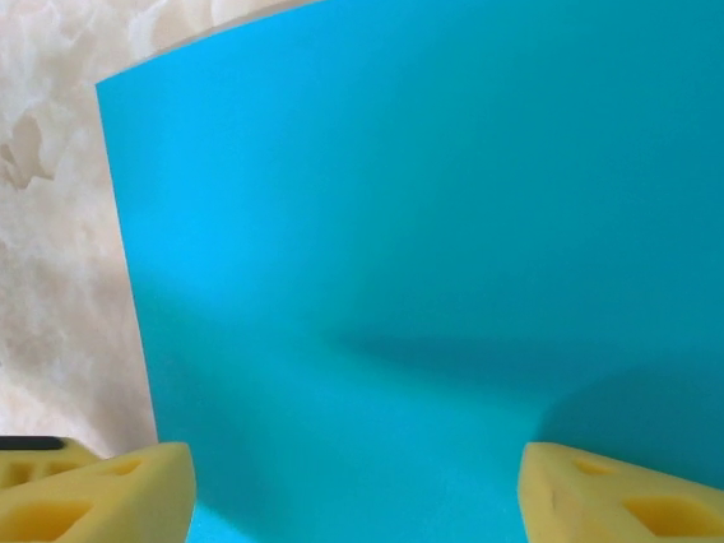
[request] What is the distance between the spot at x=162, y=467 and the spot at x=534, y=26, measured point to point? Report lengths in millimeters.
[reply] About 96 mm
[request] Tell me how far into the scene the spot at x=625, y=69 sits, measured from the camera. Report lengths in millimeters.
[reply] About 79 mm
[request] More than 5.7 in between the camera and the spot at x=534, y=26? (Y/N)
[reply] N
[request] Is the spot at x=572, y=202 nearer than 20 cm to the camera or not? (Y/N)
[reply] Y
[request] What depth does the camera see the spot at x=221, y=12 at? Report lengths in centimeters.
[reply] About 12.7 cm
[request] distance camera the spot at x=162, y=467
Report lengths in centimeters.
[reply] About 7.9 cm
